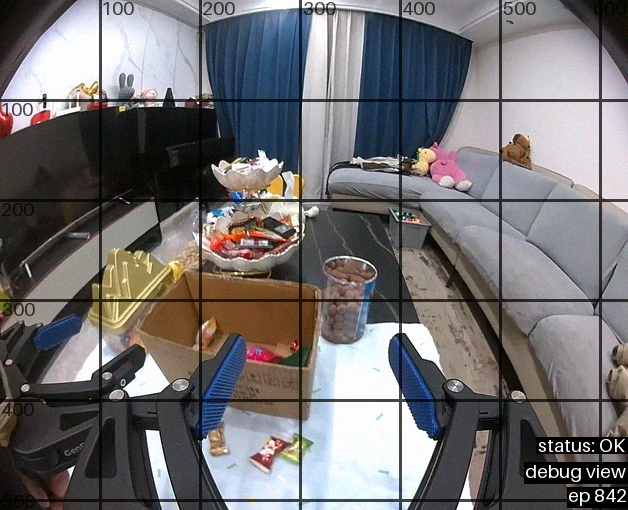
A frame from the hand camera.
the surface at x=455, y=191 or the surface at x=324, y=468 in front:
The surface at x=324, y=468.
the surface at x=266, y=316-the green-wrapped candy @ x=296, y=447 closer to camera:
The green-wrapped candy @ x=296, y=447.
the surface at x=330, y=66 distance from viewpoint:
1849 mm.
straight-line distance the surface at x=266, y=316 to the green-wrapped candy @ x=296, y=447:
216 mm.
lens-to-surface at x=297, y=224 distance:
634 mm.
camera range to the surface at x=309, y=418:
318 mm.
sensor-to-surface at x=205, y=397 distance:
73 mm.
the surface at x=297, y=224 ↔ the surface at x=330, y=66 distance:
2343 mm.
